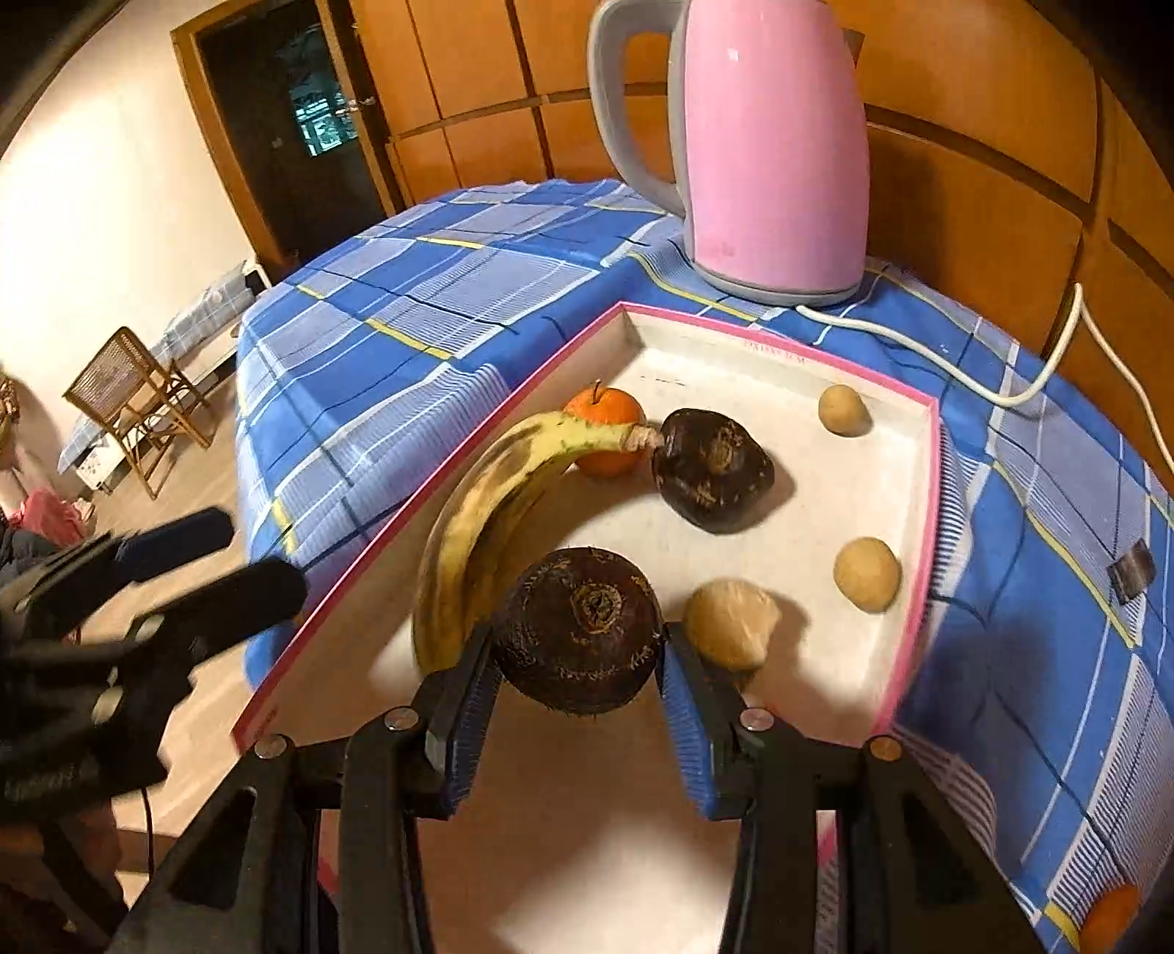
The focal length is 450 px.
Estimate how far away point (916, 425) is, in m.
0.17
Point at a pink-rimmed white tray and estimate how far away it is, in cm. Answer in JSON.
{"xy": [577, 823], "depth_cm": 12.4}
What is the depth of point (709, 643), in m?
0.13
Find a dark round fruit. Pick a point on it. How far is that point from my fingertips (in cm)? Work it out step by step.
Where the fingertips would meet: at (581, 636), depth: about 12.9 cm
Dark round fruit: at (577, 630), depth: about 10.7 cm
Ahead = object depth - fingertip depth = 10.7 - 12.9 = -2.2 cm
Right of the fingertips: about -0.1 cm
Down from the fingertips: about -0.8 cm
Distance = sqrt(ahead^2 + right^2 + down^2) = sqrt((-2.2)^2 + (-0.1)^2 + (-0.8)^2) = 2.3 cm
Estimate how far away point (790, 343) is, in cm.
20.2
